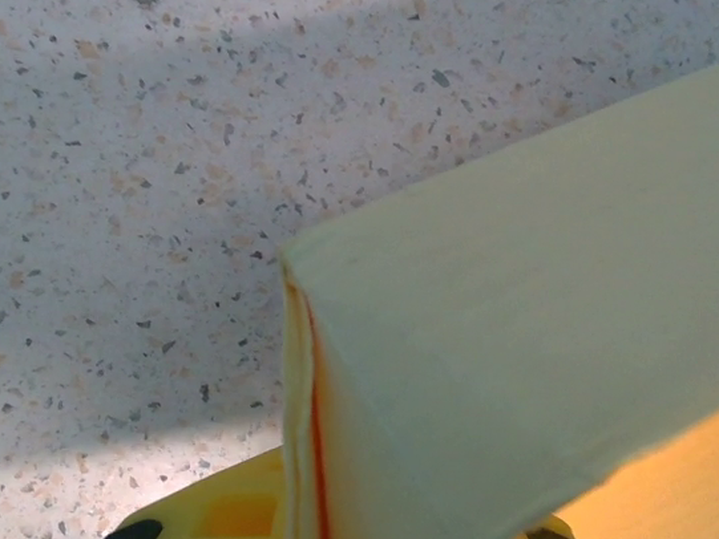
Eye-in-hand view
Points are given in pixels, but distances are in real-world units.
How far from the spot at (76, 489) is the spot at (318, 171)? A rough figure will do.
95 mm.

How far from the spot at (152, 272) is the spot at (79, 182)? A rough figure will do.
26 mm.

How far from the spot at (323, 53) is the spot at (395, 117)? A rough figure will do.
23 mm.

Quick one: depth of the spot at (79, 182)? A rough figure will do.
115 mm.

